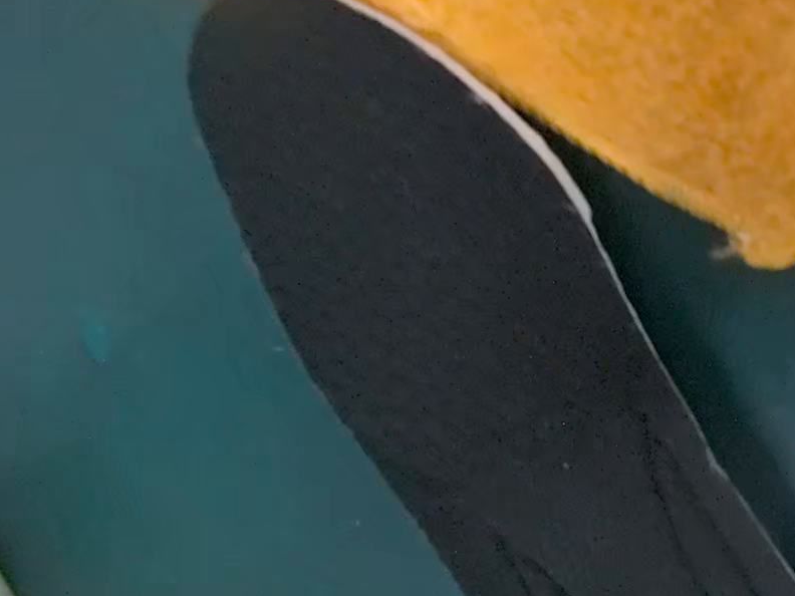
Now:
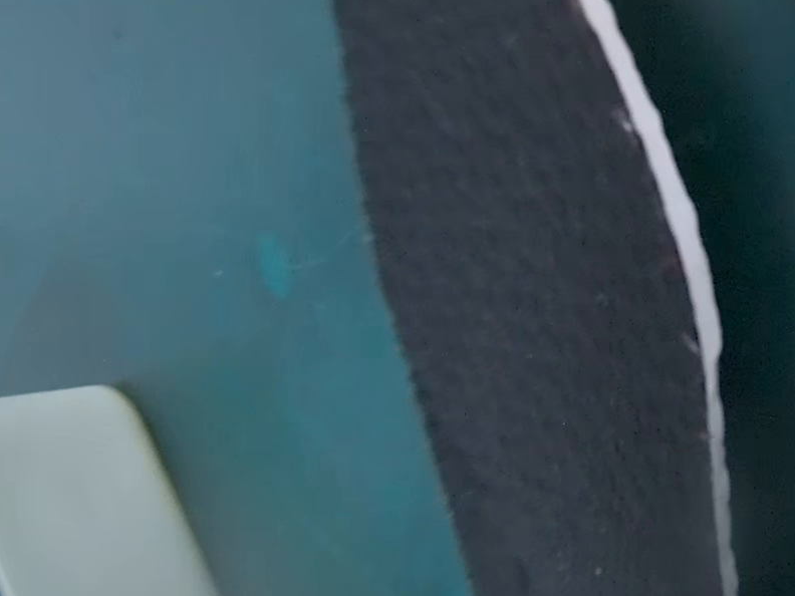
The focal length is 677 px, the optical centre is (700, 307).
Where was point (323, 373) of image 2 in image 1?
[146, 425]
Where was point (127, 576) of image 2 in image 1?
out of view
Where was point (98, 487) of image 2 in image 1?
out of view
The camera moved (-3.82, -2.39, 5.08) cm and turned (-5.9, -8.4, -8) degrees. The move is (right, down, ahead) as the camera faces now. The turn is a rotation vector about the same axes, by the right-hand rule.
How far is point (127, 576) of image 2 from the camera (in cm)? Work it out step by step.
Same point in image 1: out of view, so can't triangulate
Estimated depth ~ 19.0 cm
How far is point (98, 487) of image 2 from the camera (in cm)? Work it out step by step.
Same point in image 1: out of view, so can't triangulate
Estimated depth ~ 19.3 cm
